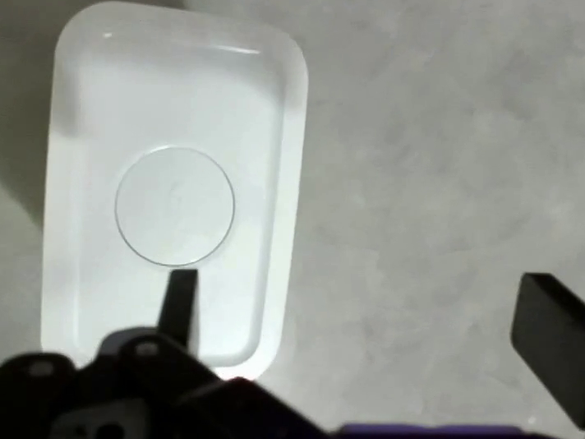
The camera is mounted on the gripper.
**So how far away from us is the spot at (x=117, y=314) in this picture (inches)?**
10.0

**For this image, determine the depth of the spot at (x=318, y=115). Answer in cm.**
43.7

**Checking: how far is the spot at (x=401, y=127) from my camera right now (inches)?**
18.0

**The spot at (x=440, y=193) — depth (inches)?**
18.8

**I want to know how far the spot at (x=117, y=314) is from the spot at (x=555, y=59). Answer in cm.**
40.2

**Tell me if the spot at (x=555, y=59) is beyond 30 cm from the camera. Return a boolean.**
True

